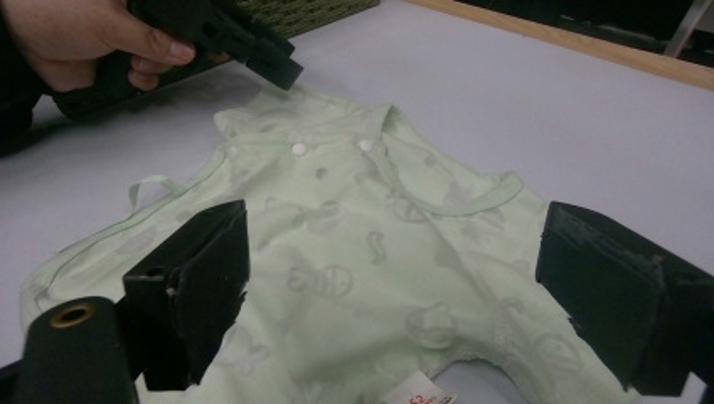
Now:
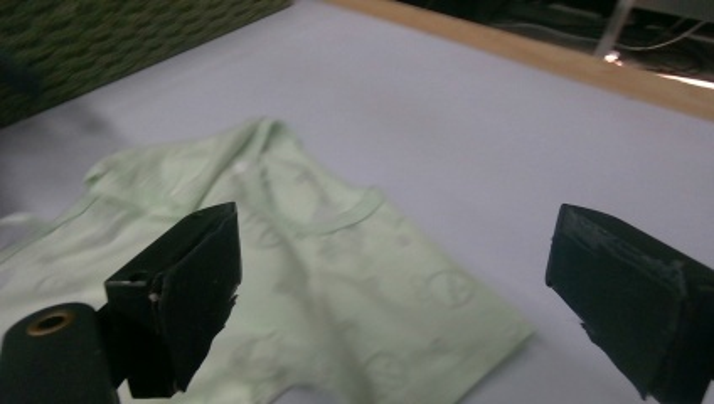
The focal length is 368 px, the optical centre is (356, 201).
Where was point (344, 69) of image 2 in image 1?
[446, 64]
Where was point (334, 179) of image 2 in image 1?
[459, 165]
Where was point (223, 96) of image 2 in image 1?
[328, 83]
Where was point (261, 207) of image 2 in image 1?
[395, 185]
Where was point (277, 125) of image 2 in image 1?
[392, 111]
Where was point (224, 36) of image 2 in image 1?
[318, 28]
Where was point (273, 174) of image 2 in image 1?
[398, 155]
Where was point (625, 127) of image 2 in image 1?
out of view
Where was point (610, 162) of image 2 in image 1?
out of view
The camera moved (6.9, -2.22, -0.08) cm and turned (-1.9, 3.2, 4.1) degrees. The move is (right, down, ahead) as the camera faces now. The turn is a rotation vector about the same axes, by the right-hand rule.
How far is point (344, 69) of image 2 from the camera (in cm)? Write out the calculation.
Match in image 1: (446, 64)
Lens distortion: small
Without the rotation = (446, 64) rotated by (1.9, -3.2, -4.1) degrees = (415, 46)
Shift in x = 415 - 344 = 71 px
Pixels from centre = 415 - 356 = 59 px
Depth = (focal length * move right - pixels from centre * move ahead) / shift = (368 * 6.9 - 59 * (-0.08)) / 71 = (2539.2 - (-4.72)) / 71 = 2543.92 / 71 = 35.8 cm
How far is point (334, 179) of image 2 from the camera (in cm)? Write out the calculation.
Match in image 1: (459, 165)
Lens distortion: small
Without the rotation = (459, 165) rotated by (1.9, -3.2, -4.1) degrees = (434, 147)
Shift in x = 434 - 334 = 100 px
Pixels from centre = 434 - 356 = 78 px
Depth = (focal length * move right - pixels from centre * move ahead) / shift = (368 * 6.9 - 78 * (-0.08)) / 100 = (2539.2 - (-6.24)) / 100 = 2545.44 / 100 = 25.5 cm
